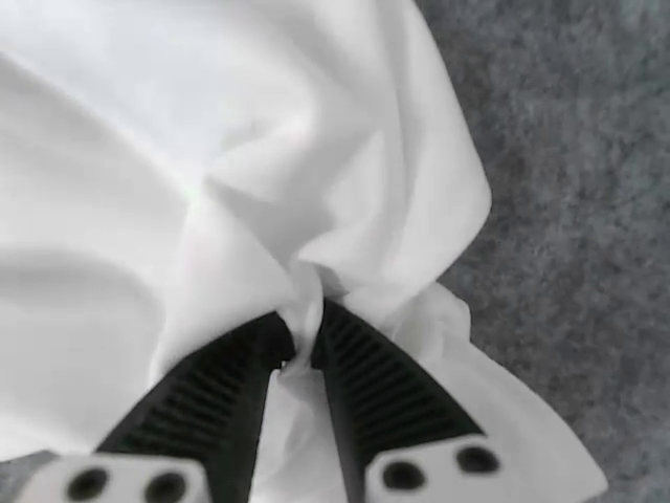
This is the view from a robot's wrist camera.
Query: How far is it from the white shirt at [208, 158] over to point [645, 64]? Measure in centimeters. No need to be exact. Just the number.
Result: 10
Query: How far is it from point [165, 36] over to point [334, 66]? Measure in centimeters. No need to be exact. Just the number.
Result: 4
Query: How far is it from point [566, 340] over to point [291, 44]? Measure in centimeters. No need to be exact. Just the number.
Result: 10
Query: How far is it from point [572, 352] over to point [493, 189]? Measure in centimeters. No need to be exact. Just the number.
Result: 5
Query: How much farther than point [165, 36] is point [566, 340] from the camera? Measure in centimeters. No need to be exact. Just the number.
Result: 2
